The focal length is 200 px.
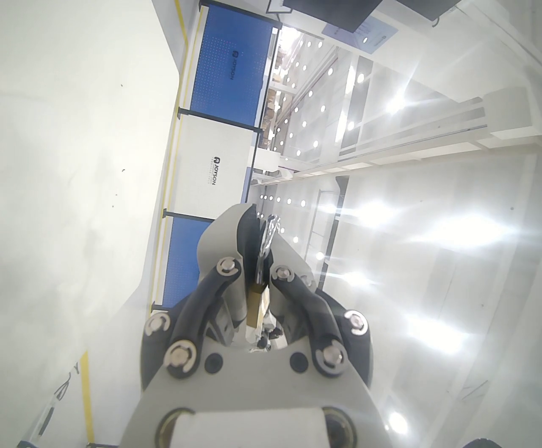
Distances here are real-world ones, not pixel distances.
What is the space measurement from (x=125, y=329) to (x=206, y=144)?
2.46m

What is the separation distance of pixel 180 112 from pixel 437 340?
5598mm

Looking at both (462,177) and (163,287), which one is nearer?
(163,287)

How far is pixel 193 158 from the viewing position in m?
2.78

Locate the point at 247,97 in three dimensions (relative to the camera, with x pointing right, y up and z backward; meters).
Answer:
(-0.209, 1.730, -2.744)

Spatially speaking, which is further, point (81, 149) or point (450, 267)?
point (450, 267)

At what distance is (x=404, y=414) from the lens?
11.445 feet

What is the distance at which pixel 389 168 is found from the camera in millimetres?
4438

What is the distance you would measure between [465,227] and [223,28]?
5.00 metres

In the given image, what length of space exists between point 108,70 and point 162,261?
3.16 m

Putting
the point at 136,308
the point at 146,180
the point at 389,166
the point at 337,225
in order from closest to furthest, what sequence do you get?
the point at 146,180, the point at 136,308, the point at 389,166, the point at 337,225

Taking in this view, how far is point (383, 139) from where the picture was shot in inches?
170.39

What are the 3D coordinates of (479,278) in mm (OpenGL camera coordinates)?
(3748, -945, -3228)

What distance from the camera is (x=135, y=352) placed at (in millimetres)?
2601

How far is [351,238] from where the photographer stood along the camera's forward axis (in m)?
4.88

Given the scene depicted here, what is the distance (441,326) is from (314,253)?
3.11 metres

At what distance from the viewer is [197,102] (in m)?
2.66

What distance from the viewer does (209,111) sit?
2701 millimetres

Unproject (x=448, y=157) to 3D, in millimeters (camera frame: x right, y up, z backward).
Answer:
(3595, 1291, -3726)

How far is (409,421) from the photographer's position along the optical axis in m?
3.40

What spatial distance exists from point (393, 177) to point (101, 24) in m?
5.20

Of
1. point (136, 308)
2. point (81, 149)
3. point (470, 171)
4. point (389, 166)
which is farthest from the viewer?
point (389, 166)

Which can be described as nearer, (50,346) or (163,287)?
(50,346)
